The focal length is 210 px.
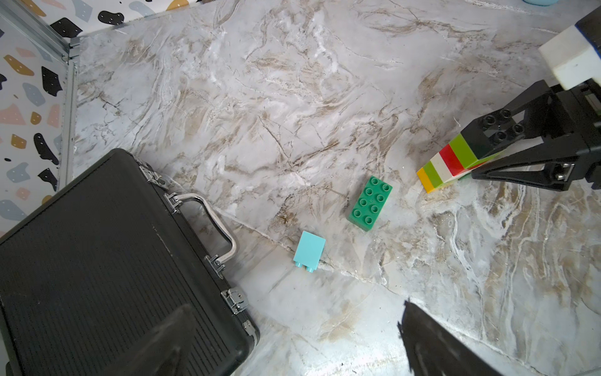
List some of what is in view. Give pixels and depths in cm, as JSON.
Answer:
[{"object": "loose green brick", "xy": [370, 203], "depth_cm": 27.9}]

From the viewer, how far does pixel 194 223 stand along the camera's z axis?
1.007 ft

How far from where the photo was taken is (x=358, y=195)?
0.992ft

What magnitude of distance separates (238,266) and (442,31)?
502mm

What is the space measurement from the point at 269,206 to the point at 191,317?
0.215 m

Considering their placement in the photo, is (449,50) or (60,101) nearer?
(449,50)

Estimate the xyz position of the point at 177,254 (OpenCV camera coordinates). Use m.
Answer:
(-0.132, 0.060, 0.233)

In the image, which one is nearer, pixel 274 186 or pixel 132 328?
pixel 132 328

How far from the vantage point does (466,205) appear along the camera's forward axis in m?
0.288

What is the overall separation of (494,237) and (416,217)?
97 millimetres

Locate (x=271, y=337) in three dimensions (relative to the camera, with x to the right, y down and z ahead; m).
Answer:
(-0.032, 0.163, 0.260)

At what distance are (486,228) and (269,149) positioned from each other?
0.316 meters

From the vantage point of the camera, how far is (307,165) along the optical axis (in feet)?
1.049

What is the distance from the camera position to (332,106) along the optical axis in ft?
1.136

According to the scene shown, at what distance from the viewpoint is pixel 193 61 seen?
15.48 inches

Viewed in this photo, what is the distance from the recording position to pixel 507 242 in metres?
0.271

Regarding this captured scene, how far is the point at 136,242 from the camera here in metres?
0.237

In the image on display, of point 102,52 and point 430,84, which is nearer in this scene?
point 430,84
